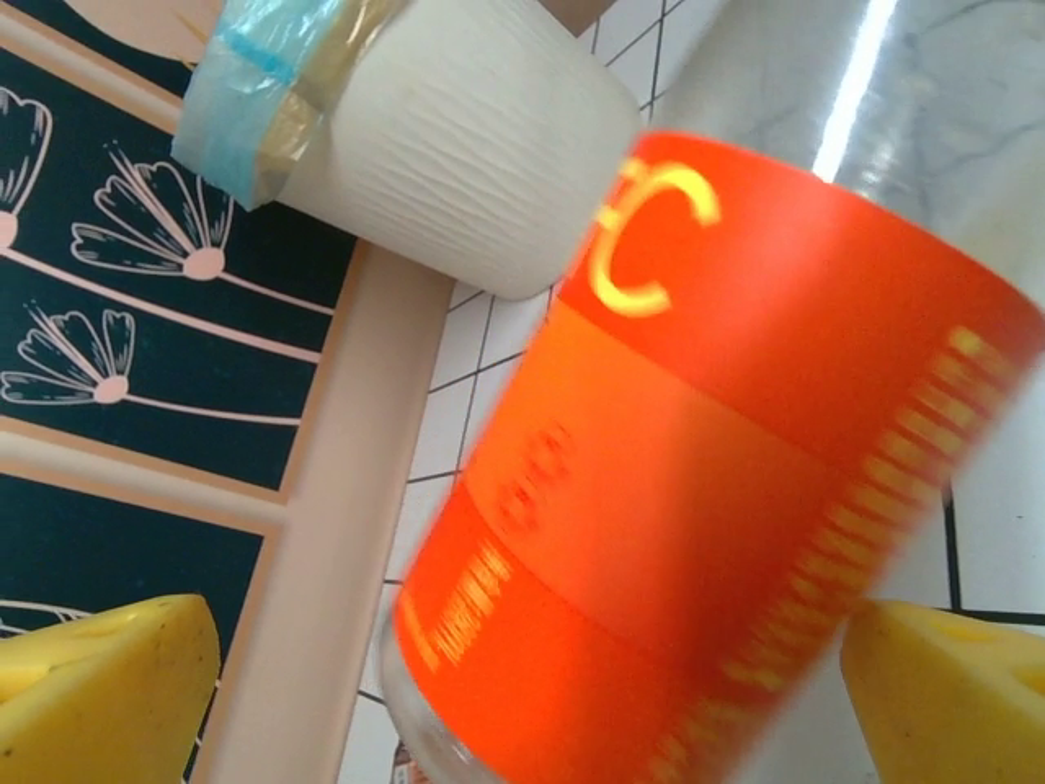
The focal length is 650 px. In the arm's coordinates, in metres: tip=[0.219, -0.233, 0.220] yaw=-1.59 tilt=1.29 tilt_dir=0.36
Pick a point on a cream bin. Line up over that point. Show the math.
Cream bin: pixel (456, 147)
Spot straight below the gripper: right of the picture
Error right in the picture ~ -0.168 m
Error up in the picture ~ 0.396 m
Picture right, in the arm's axes = (cos(yaw), sin(yaw)) = (cos(-1.59), sin(-1.59)) = (-0.019, -1.000)
Picture up, in the arm's axes = (-sin(yaw), cos(yaw)) = (1.000, -0.019)
Move = error right * picture right + error up * picture up = -0.168 * (-0.019, -1.000) + 0.396 * (1.000, -0.019) = (0.399, 0.160) m
New position = tip + move = (0.219, -0.233) + (0.399, 0.160) = (0.618, -0.073) m
Distance to move = sqrt(0.399**2 + 0.160**2) = 0.430 m
Lined up before moving (within 0.02 m)? 0.430 >= 0.02, so no
